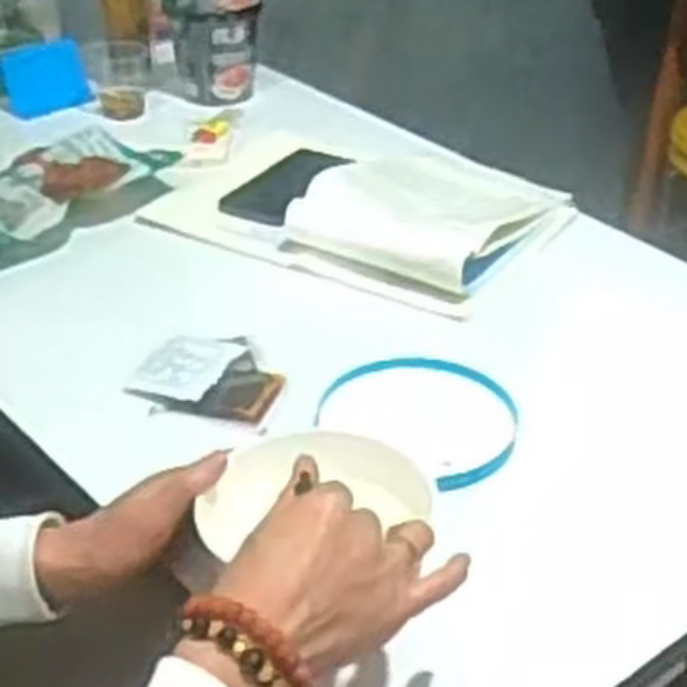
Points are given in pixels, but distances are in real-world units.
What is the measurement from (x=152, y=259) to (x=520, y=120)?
1.249 metres

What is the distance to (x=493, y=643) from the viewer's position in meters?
0.806

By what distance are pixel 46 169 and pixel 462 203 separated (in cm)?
40.8

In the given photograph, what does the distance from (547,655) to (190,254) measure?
1.876ft

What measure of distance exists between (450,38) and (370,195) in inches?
37.38

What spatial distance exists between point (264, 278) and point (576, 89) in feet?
4.520

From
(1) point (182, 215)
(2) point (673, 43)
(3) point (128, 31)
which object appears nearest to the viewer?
(1) point (182, 215)

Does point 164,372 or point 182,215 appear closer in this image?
point 164,372

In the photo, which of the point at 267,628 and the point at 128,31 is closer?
the point at 267,628

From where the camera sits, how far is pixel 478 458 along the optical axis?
94.9cm

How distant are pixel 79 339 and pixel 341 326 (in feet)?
0.714

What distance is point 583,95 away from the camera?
239.4 centimetres

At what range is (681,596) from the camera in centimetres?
83.8

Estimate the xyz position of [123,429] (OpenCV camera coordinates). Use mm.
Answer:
(-166, 65, 990)

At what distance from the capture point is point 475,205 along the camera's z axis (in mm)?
1289

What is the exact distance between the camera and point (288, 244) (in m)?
1.220

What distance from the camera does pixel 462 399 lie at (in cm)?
99.4

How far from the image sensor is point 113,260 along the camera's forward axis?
1.215 m

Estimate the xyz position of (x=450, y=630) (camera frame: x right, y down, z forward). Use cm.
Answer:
(6.8, 18.1, 81.4)

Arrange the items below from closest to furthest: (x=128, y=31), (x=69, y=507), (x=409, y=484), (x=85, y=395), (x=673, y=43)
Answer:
1. (x=409, y=484)
2. (x=69, y=507)
3. (x=85, y=395)
4. (x=128, y=31)
5. (x=673, y=43)

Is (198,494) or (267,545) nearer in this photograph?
(267,545)

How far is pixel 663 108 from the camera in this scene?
7.756ft

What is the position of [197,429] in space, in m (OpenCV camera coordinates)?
(-0.110, 0.065, 0.988)
